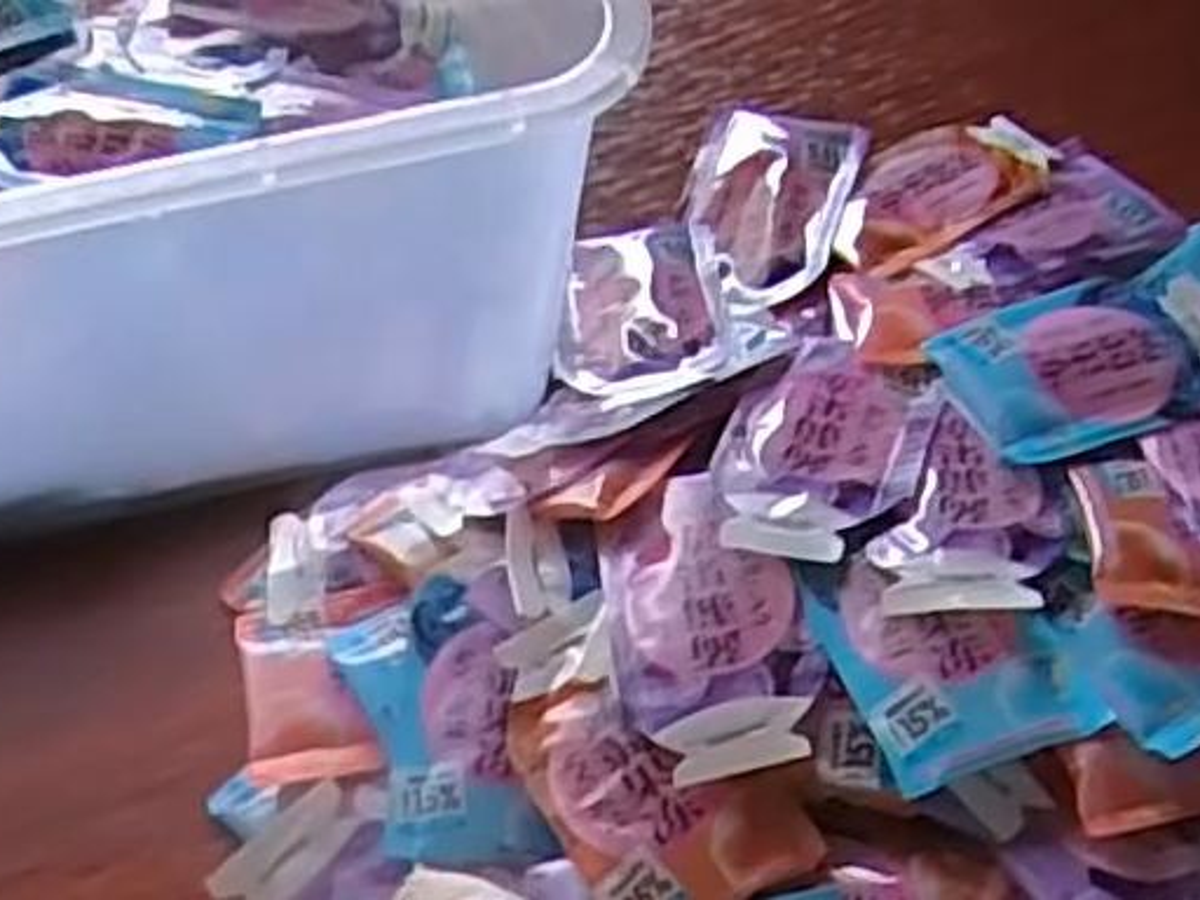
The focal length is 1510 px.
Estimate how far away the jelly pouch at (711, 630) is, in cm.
33.6
